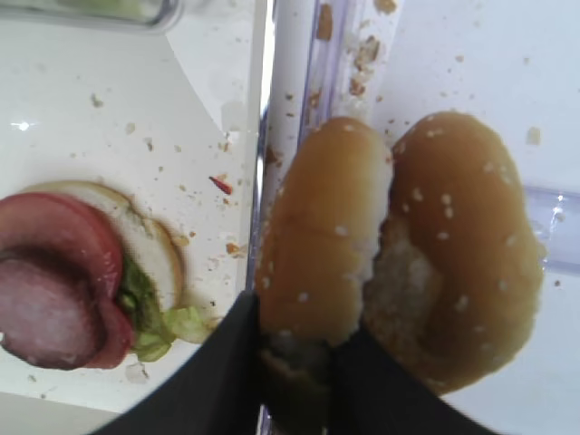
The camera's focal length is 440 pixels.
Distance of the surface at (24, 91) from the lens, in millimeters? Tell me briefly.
The surface at (24, 91) has a depth from the camera of 178 mm.
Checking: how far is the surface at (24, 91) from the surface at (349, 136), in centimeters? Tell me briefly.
Measured in 3D, the distance from the surface at (24, 91) to the surface at (349, 136) is 15 cm.
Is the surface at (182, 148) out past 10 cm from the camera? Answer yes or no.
Yes.
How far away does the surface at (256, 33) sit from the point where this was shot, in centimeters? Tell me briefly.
From the viewpoint of this photo, the surface at (256, 33) is 16 cm away.
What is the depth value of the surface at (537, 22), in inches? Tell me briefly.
Relative to the camera, the surface at (537, 22) sits at a depth of 6 in.
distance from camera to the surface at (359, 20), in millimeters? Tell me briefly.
The depth of the surface at (359, 20) is 156 mm.
